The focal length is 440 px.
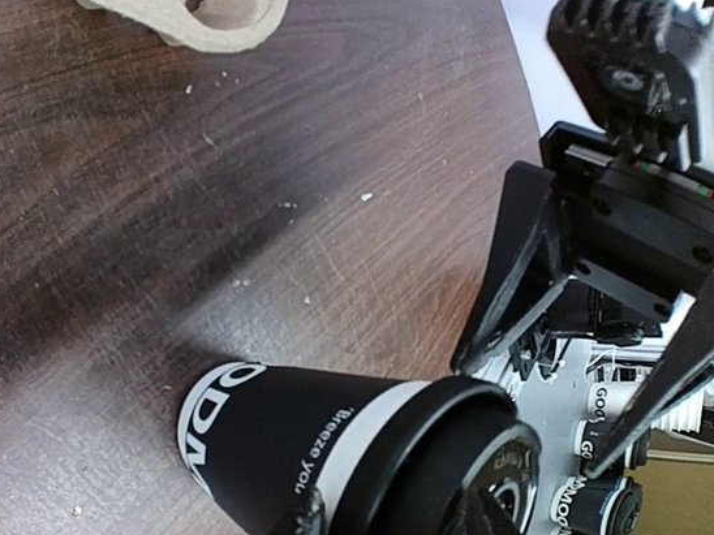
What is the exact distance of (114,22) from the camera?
0.481 ft

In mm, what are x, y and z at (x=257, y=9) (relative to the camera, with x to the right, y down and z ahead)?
(-41, -103, 153)

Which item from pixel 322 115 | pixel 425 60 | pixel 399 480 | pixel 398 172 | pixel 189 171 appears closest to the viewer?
pixel 399 480

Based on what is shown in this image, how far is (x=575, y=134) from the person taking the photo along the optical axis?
0.15m

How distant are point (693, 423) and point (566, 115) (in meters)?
0.56

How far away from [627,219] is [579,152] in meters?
0.03

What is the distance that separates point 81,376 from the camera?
0.14 metres

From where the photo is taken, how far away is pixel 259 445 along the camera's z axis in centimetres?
12.4

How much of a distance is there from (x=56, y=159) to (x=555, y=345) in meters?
0.53

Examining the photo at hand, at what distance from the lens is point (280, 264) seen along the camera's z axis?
0.703 feet

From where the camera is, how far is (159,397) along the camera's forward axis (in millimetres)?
164

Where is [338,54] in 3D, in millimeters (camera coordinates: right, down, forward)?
(-13, -130, 246)

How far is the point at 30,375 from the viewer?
0.12m

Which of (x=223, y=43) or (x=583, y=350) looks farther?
(x=583, y=350)

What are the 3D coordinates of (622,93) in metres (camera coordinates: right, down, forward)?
(0.066, -0.045, 0.090)

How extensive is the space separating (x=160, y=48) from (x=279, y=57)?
2.71 inches

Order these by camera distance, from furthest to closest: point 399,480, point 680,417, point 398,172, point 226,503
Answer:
1. point 680,417
2. point 398,172
3. point 226,503
4. point 399,480

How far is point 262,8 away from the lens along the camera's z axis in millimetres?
154

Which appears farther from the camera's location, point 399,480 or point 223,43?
point 223,43

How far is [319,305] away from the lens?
0.23 m

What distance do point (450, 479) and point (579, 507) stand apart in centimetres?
60.0

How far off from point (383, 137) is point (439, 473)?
0.23 meters
